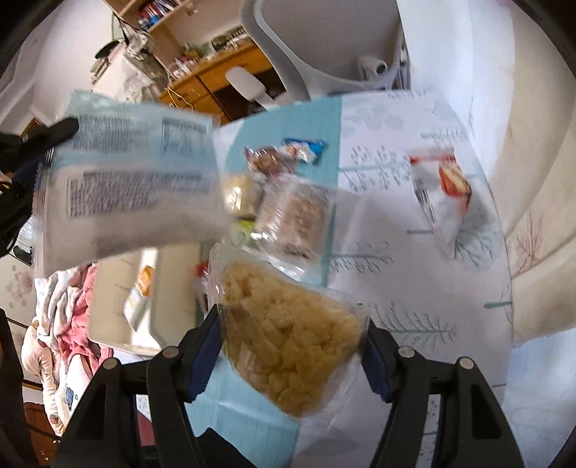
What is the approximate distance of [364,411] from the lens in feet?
0.533

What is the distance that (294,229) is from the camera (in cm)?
24.1

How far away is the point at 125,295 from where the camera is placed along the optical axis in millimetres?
370

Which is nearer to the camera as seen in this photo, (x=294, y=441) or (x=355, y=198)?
(x=294, y=441)

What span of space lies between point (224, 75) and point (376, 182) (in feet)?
3.711

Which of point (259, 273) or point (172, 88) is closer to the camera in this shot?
point (259, 273)

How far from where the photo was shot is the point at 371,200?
10.50 inches

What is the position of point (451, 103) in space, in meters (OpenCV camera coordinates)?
(0.301, -0.249, 0.279)

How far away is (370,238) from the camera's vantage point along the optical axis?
9.70 inches

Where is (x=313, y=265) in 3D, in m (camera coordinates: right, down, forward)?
(0.029, 0.036, 0.255)

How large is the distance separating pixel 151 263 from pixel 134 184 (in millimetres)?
332

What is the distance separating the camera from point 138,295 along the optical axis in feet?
1.091

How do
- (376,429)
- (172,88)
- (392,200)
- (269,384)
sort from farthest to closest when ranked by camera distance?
(172,88) → (392,200) → (376,429) → (269,384)

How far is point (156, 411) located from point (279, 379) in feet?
0.192

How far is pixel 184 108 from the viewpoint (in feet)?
3.733

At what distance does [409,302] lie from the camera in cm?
19.8

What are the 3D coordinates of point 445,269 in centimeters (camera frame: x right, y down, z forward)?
(17.0, 3.6, 19.5)

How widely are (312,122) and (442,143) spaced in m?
0.234

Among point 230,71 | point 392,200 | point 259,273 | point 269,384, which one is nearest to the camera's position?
point 269,384

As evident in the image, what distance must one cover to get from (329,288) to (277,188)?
0.133 m

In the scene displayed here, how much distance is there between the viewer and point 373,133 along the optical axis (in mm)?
316

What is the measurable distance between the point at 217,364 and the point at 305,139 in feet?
1.223

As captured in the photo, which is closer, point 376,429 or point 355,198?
point 376,429
